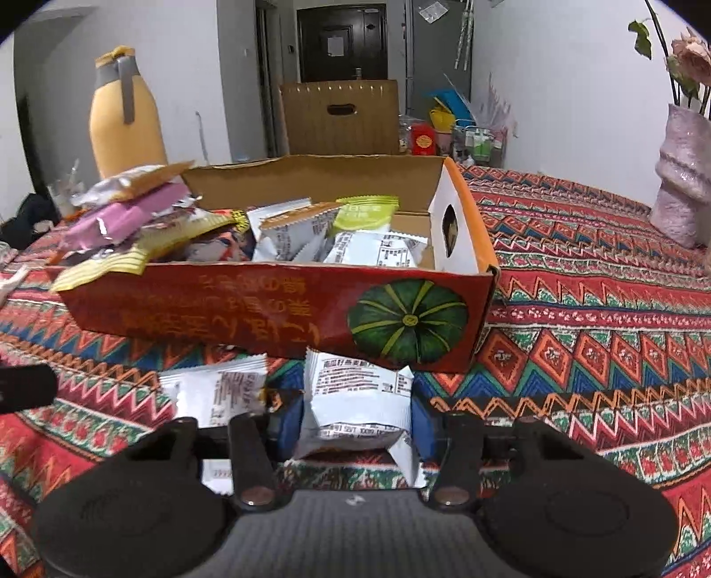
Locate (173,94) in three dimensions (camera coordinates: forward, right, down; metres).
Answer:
(1.952, -1.522, -1.889)

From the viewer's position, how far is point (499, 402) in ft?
0.55

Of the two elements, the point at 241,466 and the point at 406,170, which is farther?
the point at 406,170

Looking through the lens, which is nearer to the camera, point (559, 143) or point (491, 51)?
point (559, 143)

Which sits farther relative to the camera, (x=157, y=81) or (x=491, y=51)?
(x=157, y=81)

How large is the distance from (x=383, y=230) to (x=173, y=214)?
0.17 m

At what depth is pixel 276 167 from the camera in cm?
33.1

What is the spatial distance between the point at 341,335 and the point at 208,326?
0.08m

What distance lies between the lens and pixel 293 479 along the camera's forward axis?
0.14 metres

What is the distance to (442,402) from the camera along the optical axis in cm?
17.0

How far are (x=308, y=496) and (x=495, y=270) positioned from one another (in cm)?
12.3

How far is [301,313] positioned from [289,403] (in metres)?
0.06

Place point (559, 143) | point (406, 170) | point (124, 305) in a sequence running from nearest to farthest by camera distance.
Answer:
point (124, 305)
point (406, 170)
point (559, 143)

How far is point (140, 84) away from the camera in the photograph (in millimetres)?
363

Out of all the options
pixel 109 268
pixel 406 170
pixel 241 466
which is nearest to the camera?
pixel 241 466

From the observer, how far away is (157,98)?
1961 millimetres

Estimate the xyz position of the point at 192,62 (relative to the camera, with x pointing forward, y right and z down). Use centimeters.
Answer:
(177.9, -131.0, -206.6)

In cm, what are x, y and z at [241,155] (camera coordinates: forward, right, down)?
(257.9, -103.0, -148.2)

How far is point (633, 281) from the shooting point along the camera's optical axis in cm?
25.7

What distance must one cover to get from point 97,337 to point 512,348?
31.9cm

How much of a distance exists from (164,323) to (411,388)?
159 millimetres

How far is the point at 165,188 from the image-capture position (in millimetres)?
185

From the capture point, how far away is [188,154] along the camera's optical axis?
2.33 metres
